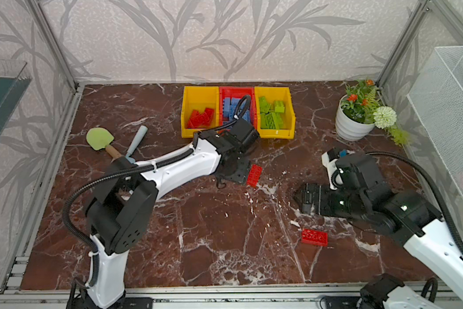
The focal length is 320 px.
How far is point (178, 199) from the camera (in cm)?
94.1
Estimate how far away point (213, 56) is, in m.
1.185
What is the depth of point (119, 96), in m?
1.198
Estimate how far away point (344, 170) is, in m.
0.598
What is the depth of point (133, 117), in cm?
113.8
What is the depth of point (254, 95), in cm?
109.5
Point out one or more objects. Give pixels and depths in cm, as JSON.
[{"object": "green toy spade", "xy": [98, 139], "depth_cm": 107.1}, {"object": "teal toy trowel", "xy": [141, 132], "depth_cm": 106.3}]
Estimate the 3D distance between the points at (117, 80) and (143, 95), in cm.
14.3
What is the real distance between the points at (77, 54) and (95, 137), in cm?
31.9
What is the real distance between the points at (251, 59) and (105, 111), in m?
0.560
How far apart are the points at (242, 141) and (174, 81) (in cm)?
60.3
